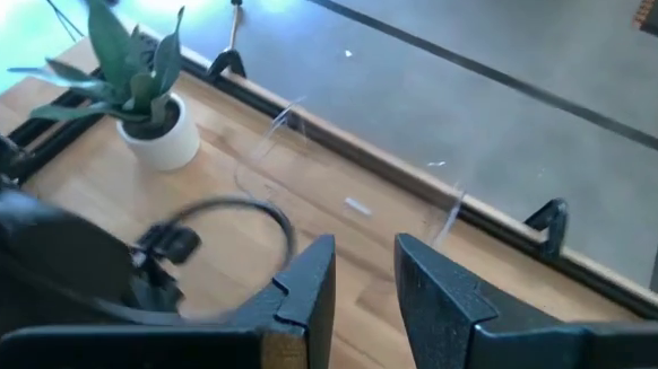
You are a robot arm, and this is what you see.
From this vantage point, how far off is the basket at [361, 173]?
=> Somewhere near 0.57 m.
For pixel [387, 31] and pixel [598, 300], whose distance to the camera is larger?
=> The more distant is pixel [387, 31].
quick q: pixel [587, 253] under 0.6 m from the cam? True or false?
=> False.
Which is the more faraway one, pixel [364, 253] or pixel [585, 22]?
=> I'd go with pixel [585, 22].
